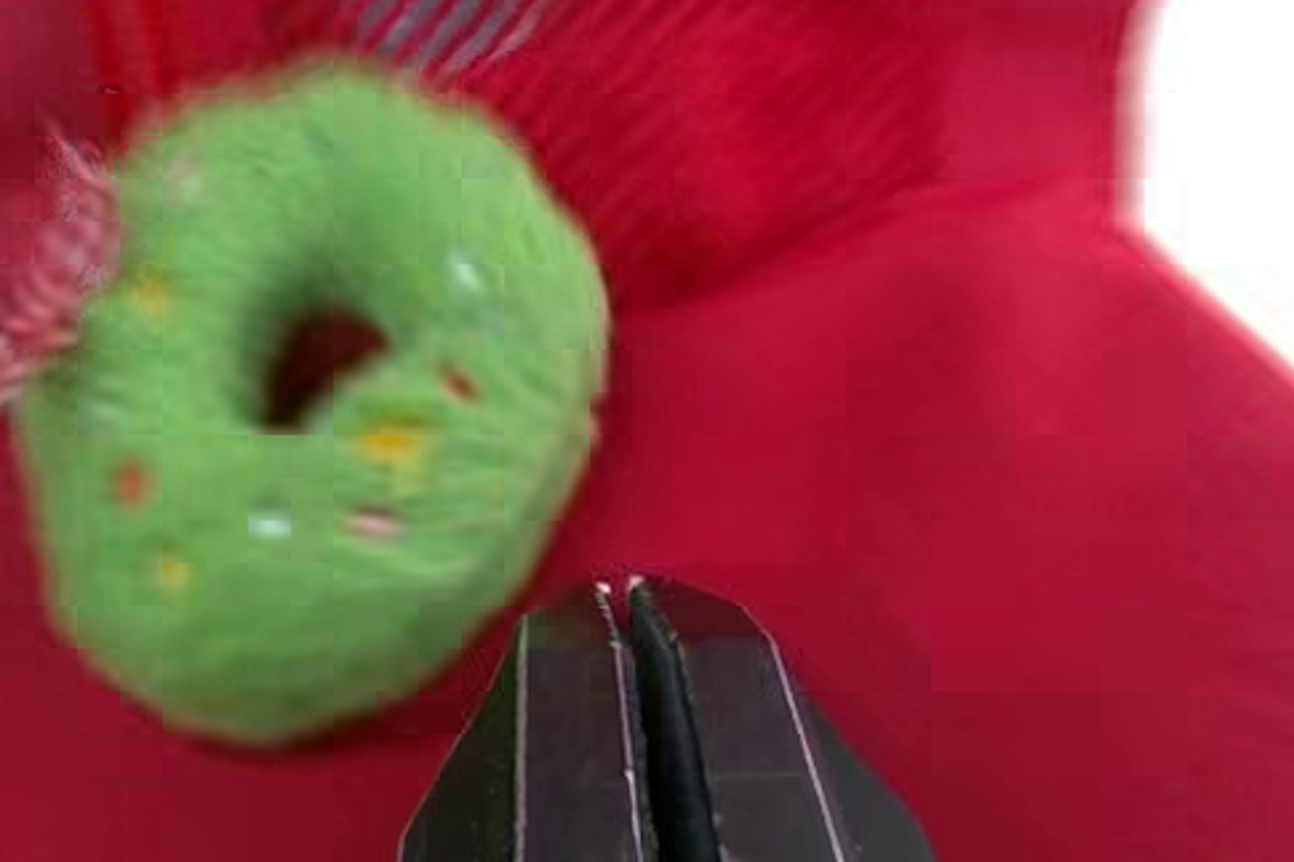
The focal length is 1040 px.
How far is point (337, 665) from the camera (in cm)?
9.1
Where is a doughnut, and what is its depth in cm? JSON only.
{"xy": [265, 575], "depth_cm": 8.9}
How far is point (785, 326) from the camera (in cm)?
11.5
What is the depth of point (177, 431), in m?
0.095
